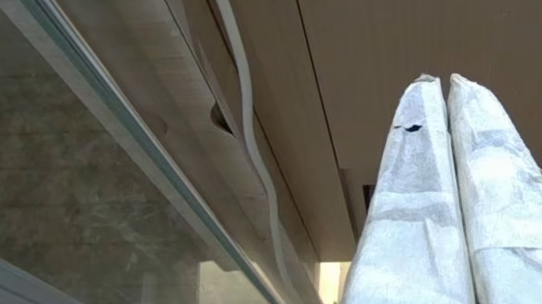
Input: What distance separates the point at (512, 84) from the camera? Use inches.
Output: around 17.8 in
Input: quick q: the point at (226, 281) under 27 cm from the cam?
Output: no
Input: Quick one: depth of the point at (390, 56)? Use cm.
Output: around 43.4 cm
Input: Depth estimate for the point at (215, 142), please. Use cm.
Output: around 46.1 cm
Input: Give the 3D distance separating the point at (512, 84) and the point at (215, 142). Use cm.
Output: around 23.8 cm
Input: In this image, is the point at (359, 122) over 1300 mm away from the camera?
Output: no
